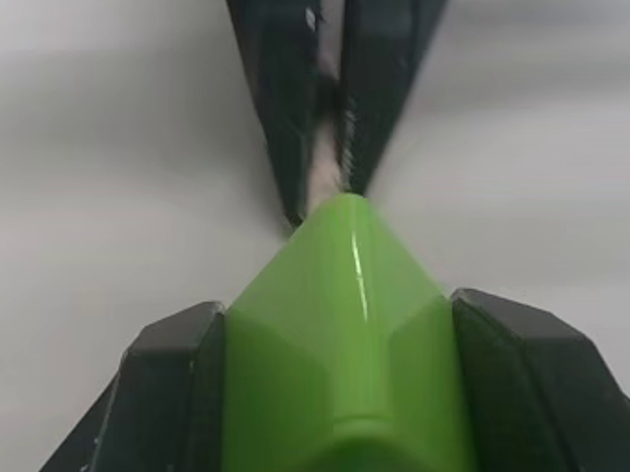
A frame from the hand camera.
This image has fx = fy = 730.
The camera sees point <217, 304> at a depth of 0.094 metres.
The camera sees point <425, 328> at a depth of 0.087 metres.
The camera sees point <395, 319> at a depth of 0.082 metres.
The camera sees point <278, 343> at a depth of 0.086 metres.
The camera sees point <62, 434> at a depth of 0.092 metres.
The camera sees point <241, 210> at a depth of 0.113 metres.
